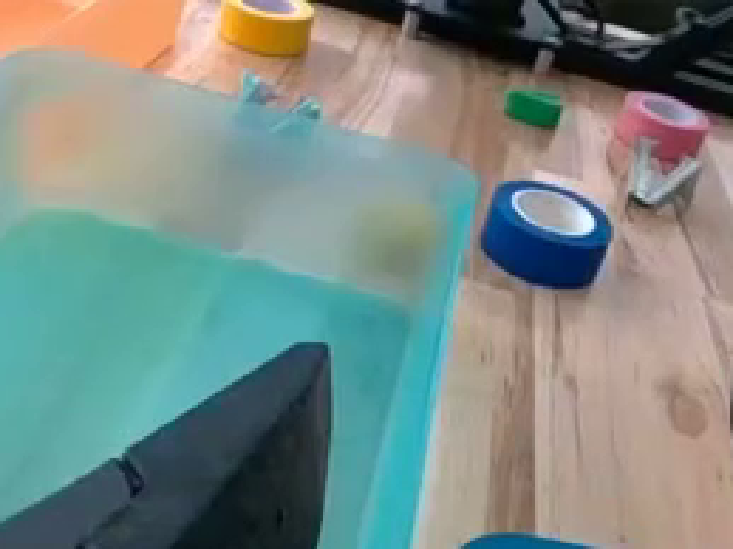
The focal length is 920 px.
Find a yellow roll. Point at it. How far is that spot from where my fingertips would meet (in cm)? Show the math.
Where the fingertips would meet: pixel (538, 406), depth ≈ 11.0 cm
Yellow roll: pixel (267, 15), depth ≈ 56.6 cm
Forward = object depth - fingertip depth = 56.6 - 11.0 = 45.6 cm
Right of the fingertips ≈ -12.5 cm
Down from the fingertips ≈ -16.2 cm
Straight-line distance = √(forward² + right² + down²) = √(45.6² + (-12.5)² + (-16.2)²) = 50.0 cm
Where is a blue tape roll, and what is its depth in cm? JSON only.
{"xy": [544, 239], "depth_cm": 40.9}
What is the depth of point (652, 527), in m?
0.30
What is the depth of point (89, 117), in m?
0.35
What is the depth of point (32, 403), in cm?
27.9
